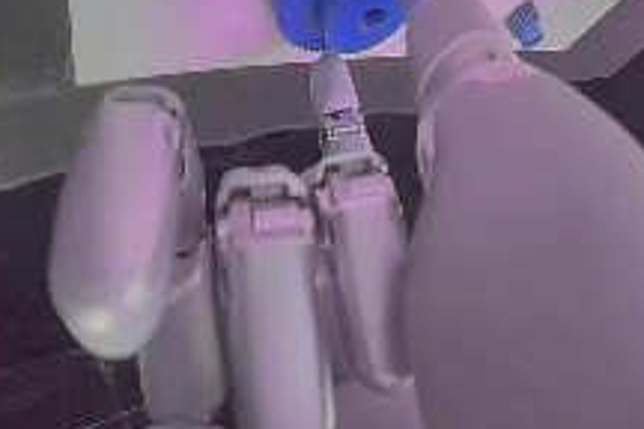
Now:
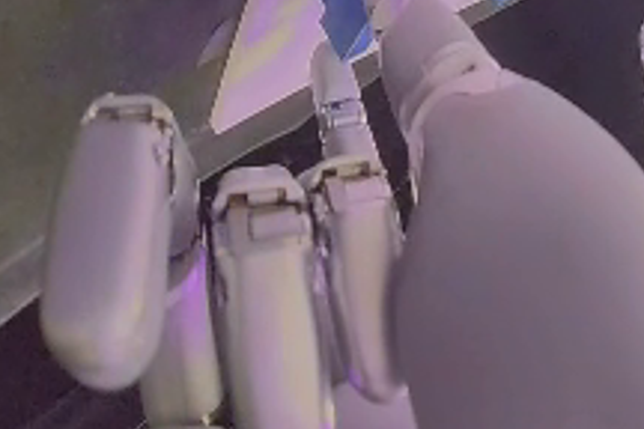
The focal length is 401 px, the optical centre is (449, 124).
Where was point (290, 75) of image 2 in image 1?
[208, 28]
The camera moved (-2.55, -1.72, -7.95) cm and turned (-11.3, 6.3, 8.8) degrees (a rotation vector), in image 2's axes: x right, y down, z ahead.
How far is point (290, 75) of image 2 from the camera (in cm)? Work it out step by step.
In image 1: (208, 28)
Lens distortion: too large to triangulate
Depth by eye ≈ 19.0 cm
